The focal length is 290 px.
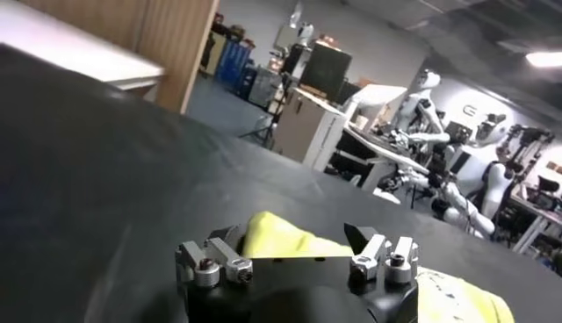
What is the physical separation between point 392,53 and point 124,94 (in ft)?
20.026

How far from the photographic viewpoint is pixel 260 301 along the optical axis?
132mm

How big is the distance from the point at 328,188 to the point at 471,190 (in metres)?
1.796

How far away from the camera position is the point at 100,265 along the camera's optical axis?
0.648ft

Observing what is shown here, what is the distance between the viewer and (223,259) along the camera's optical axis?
162 mm

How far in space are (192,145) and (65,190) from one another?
0.229 meters

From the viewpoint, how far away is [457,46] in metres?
5.204

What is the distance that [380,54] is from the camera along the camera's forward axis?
227.50 inches

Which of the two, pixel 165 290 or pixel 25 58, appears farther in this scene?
pixel 25 58

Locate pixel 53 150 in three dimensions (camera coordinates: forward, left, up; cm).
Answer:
(29.5, 23.6, 1.2)

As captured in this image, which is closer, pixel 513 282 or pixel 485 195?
pixel 513 282

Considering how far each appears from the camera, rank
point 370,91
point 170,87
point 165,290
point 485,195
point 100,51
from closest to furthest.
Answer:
point 165,290 < point 100,51 < point 170,87 < point 485,195 < point 370,91

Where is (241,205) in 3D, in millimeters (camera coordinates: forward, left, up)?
(357, 50, -53)

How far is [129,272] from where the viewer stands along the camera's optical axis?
202mm

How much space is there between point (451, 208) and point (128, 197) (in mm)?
2187

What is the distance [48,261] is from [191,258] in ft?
0.336

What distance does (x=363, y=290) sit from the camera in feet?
0.463

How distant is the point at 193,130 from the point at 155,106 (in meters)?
0.103

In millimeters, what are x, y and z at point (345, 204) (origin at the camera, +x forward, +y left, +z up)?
(516, -114, -76)

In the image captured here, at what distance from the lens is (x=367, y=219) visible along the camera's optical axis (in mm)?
495

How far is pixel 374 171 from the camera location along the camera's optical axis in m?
1.638

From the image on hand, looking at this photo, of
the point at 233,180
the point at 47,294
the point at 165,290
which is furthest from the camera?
the point at 233,180

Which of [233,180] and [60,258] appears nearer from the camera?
[60,258]
